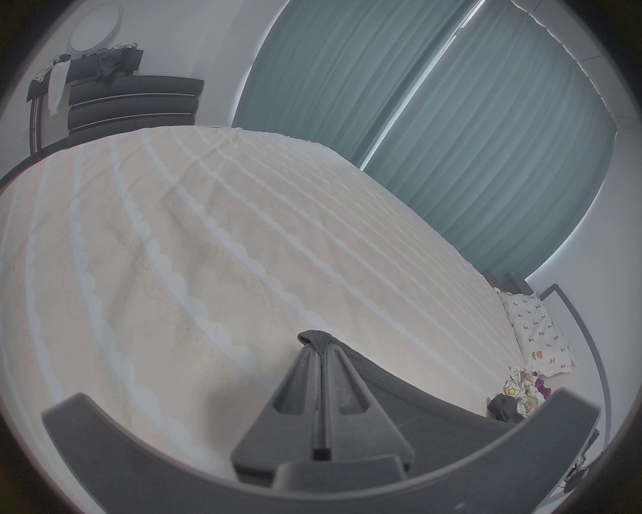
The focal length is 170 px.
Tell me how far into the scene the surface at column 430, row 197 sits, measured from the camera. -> Around 45 inches.
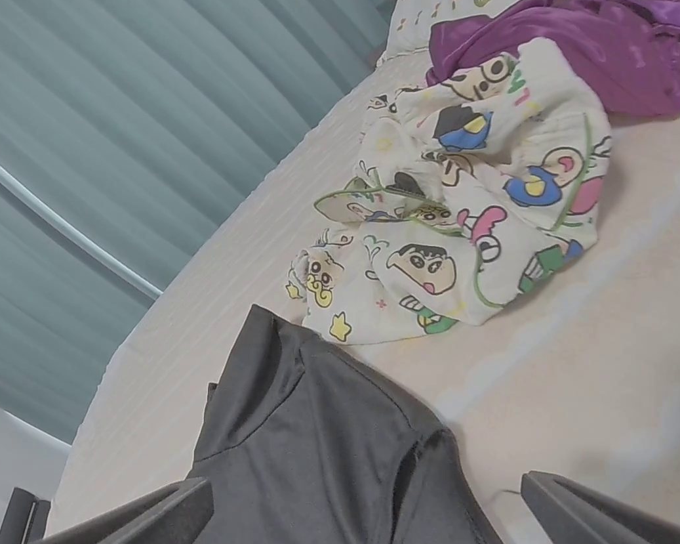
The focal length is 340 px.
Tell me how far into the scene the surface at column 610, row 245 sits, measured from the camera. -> Around 6 inches.
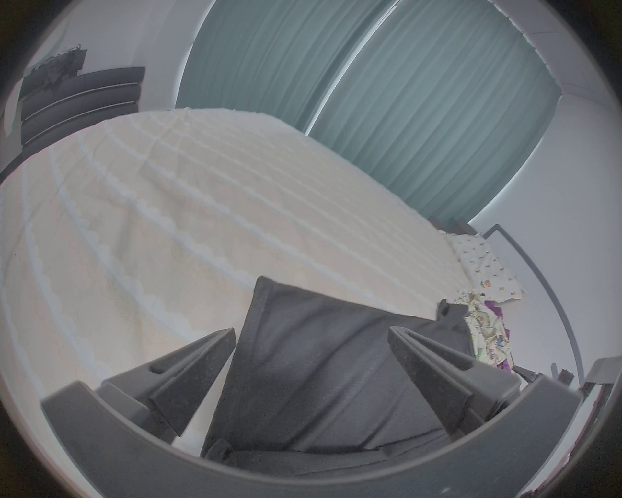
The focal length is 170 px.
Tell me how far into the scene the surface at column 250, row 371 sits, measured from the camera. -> Around 5 inches.
